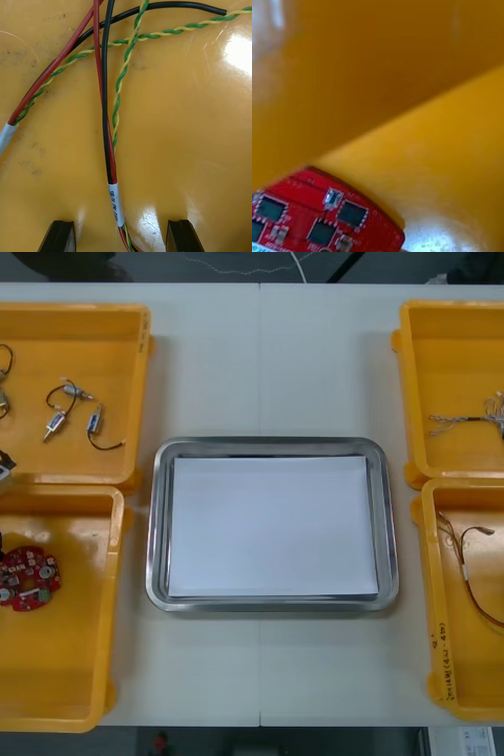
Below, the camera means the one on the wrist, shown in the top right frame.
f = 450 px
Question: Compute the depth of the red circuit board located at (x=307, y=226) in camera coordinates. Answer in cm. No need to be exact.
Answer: About 11 cm

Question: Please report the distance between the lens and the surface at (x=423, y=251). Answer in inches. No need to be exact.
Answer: About 5 in

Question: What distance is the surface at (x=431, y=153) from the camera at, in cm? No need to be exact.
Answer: About 10 cm

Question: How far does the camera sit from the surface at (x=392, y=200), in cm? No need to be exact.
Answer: About 11 cm

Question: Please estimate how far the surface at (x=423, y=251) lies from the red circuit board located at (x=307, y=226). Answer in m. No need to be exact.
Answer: About 0.03 m

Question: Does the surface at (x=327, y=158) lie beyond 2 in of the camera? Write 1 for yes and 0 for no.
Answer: 1

